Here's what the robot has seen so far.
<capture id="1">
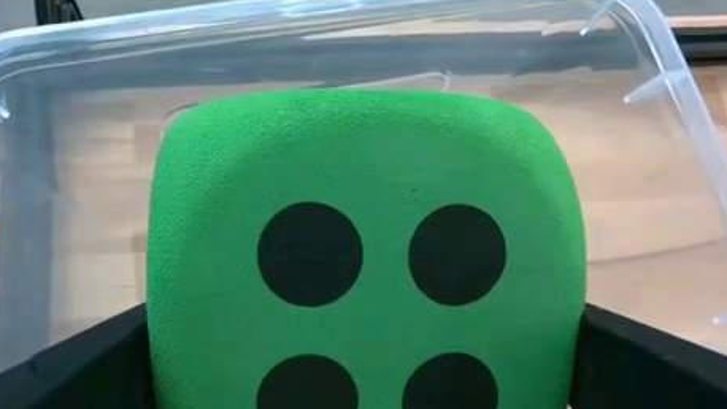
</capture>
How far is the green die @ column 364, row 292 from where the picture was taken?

8.2 cm

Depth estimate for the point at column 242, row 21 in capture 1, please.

18.0 cm

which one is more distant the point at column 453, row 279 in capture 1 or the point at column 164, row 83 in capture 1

The point at column 164, row 83 in capture 1

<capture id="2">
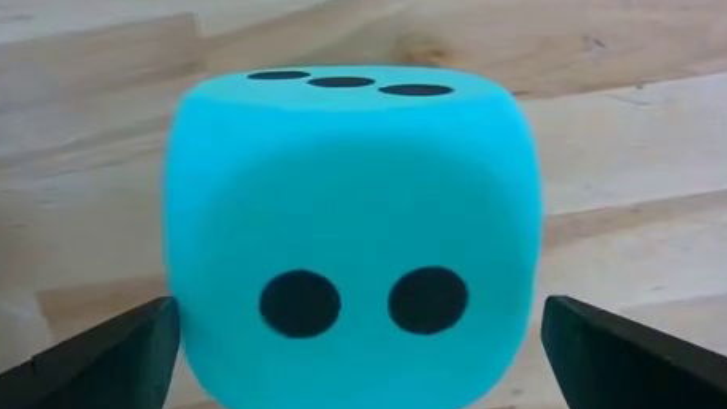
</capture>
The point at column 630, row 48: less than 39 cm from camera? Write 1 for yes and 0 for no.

1

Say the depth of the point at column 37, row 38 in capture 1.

15.6 cm

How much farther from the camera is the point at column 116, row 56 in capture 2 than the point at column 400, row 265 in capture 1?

7.1 cm

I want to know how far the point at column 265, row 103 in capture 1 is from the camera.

8.1 cm

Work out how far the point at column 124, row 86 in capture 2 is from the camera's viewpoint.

15.7 cm

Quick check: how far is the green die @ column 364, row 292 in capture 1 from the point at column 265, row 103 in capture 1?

3.4 cm

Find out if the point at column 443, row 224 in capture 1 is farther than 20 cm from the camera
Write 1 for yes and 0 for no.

0

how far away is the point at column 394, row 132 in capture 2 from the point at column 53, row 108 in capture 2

12.6 cm

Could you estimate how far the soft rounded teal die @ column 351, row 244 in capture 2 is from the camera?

9.3 cm

